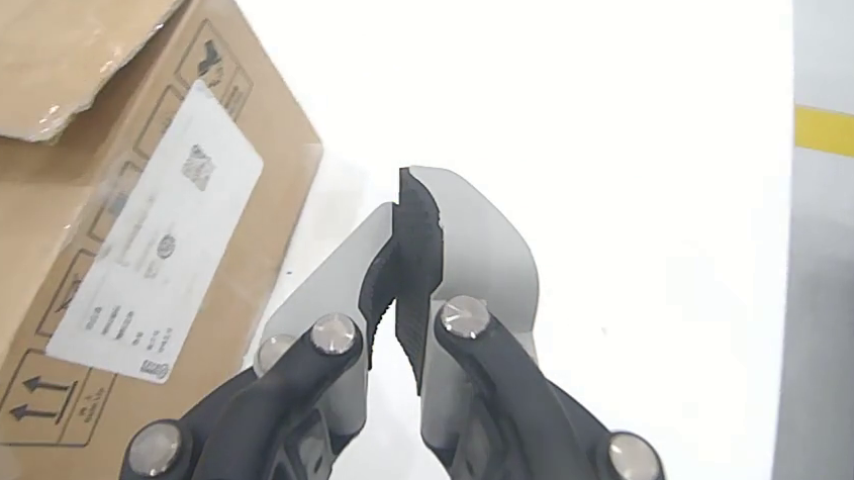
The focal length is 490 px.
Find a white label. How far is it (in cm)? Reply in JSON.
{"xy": [128, 318], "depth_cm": 21.2}
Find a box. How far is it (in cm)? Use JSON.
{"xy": [43, 181], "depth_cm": 18.8}
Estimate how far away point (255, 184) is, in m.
0.276
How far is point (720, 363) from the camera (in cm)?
25.0
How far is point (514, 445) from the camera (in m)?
0.070
